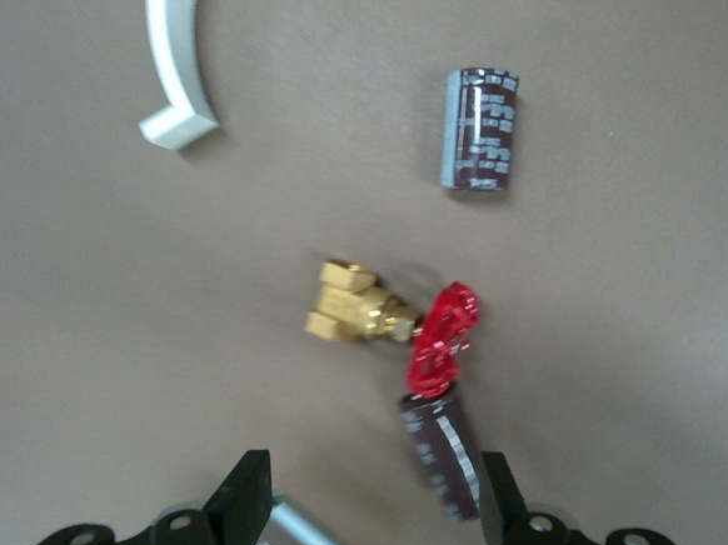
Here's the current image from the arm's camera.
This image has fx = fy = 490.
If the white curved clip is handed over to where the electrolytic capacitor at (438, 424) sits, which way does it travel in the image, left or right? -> right
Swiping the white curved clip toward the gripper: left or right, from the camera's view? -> right
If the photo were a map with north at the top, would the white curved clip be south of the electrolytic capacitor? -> no
